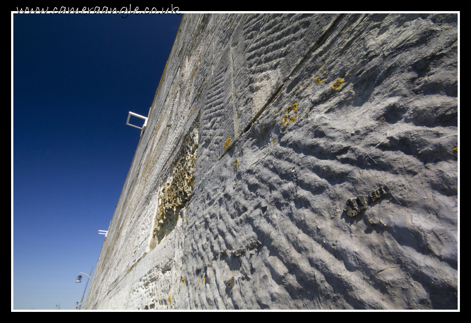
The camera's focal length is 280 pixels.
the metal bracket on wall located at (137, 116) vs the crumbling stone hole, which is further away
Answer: The metal bracket on wall.
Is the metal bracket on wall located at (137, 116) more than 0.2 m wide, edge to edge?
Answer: Yes.
